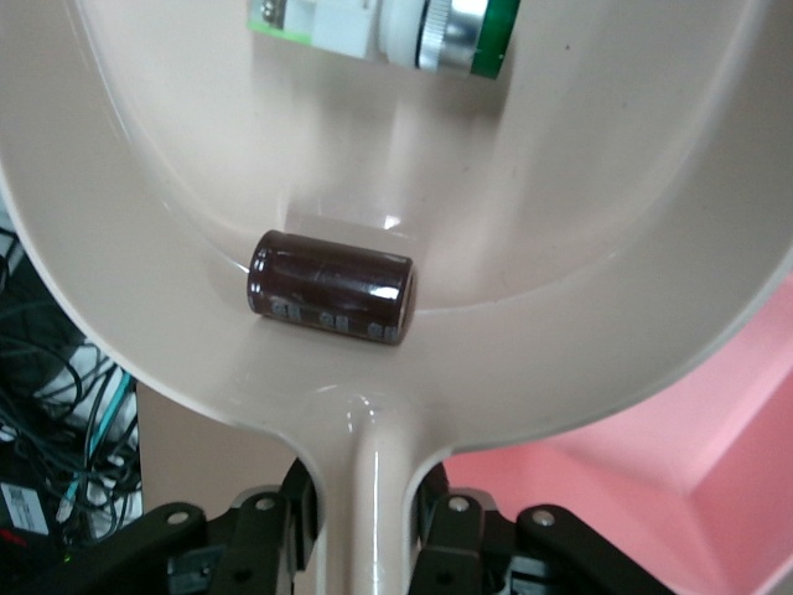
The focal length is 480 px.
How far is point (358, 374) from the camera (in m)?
0.17
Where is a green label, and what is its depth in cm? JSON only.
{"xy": [496, 37], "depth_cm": 13.7}
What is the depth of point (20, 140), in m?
0.14
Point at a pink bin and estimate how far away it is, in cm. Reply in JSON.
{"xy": [644, 497], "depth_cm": 41.6}
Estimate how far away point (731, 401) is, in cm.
38.4
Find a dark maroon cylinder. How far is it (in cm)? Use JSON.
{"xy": [331, 285], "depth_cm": 16.9}
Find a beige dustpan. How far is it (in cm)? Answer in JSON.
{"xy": [618, 247], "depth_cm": 16.8}
